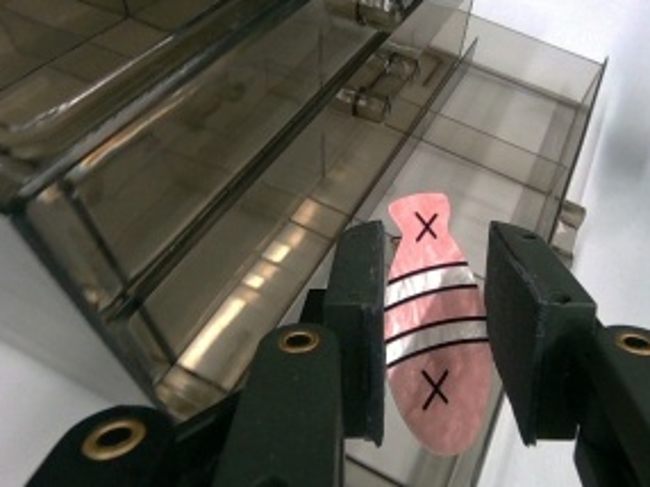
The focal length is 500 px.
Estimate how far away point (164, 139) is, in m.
0.084
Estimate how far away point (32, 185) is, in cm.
6.3
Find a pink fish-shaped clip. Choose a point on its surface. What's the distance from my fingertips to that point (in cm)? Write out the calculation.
Where the fingertips would meet: pixel (435, 265), depth ≈ 11.4 cm
Pink fish-shaped clip: pixel (435, 326), depth ≈ 9.9 cm
Ahead = object depth − fingertip depth = 9.9 − 11.4 = -1.5 cm
Right of the fingertips ≈ -0.1 cm
Down from the fingertips ≈ 1.1 cm
Distance = √(ahead² + right² + down²) = √((-1.5)² + (-0.1)² + 1.1²) = 1.9 cm
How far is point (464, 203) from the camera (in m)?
0.209
